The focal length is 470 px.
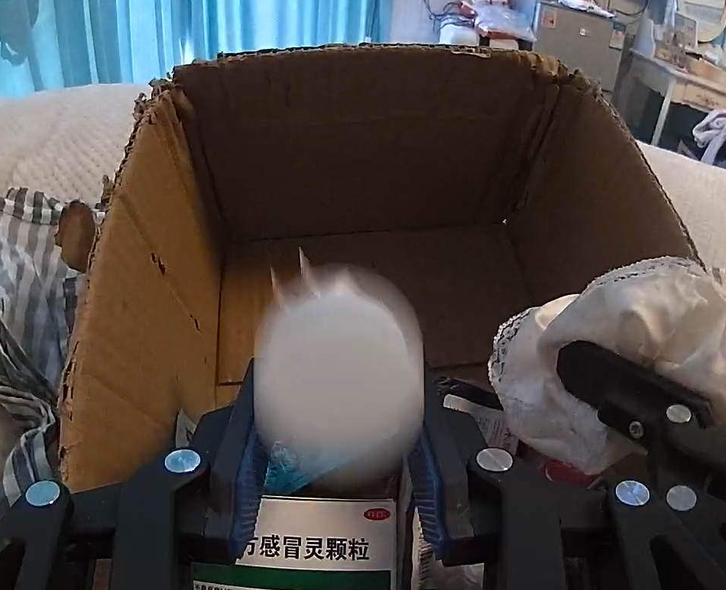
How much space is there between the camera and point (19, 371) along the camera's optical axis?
8.13 inches

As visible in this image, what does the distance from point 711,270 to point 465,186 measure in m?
0.244

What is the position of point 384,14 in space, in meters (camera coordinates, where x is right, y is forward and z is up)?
(0.104, 1.739, 1.180)

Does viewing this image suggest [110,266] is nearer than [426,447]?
No

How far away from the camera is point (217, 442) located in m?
0.089

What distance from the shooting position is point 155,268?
7.45 inches

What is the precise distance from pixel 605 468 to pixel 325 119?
202mm

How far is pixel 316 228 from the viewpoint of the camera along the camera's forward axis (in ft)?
1.009

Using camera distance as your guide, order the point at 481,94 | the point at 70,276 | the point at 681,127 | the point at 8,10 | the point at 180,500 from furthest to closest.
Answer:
the point at 681,127
the point at 8,10
the point at 70,276
the point at 481,94
the point at 180,500

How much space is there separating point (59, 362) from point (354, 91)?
0.240 metres

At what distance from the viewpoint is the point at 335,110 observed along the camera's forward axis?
226mm

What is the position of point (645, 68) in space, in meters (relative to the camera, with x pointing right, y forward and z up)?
(1.236, 1.585, 0.932)

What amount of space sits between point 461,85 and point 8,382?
29.7 cm

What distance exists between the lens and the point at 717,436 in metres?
0.084

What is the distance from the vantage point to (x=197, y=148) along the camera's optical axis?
229 mm

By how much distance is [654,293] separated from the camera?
0.345 feet

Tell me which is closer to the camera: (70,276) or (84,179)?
(70,276)

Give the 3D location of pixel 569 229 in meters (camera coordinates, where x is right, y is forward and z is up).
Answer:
(0.113, 0.239, 0.034)

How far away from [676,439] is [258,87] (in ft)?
0.714

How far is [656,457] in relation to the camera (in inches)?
3.53

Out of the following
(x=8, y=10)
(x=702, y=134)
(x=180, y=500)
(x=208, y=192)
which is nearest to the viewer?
(x=180, y=500)

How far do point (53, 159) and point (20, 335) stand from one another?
0.206 meters

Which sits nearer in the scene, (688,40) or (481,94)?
(481,94)
